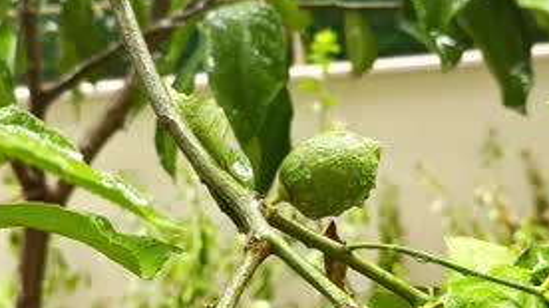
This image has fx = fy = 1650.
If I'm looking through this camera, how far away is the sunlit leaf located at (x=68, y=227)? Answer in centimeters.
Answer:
Depth: 57.3 centimeters.
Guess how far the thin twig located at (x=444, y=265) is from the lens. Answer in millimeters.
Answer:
599 millimeters, roughly.
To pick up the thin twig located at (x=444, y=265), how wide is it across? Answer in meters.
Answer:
I'd say 0.003 meters.
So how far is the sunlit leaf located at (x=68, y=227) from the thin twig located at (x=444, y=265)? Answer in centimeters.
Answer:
About 13.6 centimeters.
